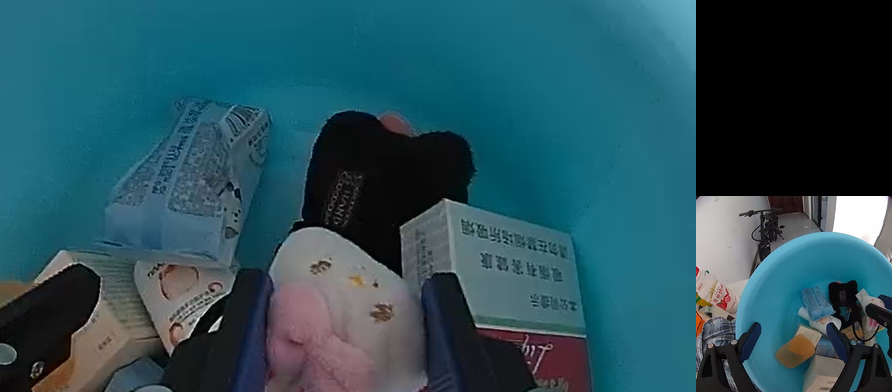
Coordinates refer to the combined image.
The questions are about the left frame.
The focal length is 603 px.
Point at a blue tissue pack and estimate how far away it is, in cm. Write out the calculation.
Position in the image: (192, 184)
Edges: (138, 163), (251, 199)
Size in the image = √((251 − 138)² + (199 − 163)²) = 119 px
Real size ≈ 4.1 cm
Depth = focal length × real size / size in the image = 603 × 4.1 / 119 = 20.8 cm
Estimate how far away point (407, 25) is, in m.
0.178
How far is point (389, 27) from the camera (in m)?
0.183
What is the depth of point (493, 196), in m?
0.193
